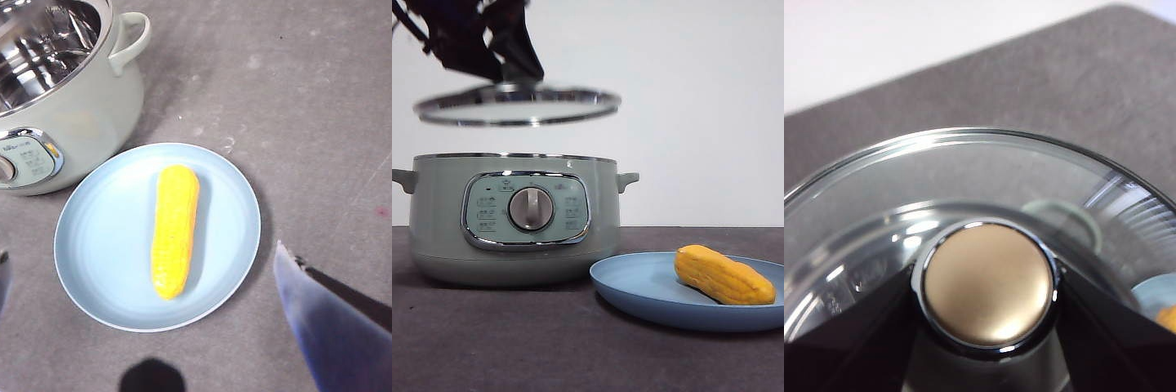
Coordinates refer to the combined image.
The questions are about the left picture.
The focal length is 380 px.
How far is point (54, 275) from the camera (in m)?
0.385
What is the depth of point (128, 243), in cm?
38.1
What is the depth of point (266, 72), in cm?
47.8
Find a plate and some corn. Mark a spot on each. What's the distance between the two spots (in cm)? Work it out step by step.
Plate: at (106, 241), depth ≈ 38.8 cm
Corn: at (175, 230), depth ≈ 33.7 cm
Gap in the image plane ≈ 6.8 cm
Depth gap = 38.8 − 33.7 = 5.1 cm
Distance = √(gap in the image plane² + depth gap²) = √(6.8² + 5.1²) = 8.5 cm
